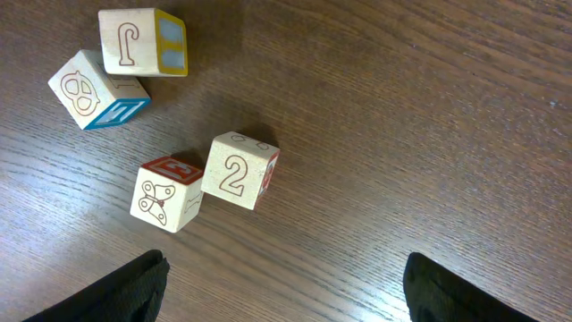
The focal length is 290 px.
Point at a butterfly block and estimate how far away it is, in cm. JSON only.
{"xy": [167, 194], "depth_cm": 15.6}
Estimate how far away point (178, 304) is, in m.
0.210
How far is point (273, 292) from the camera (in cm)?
19.3
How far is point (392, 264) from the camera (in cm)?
17.5
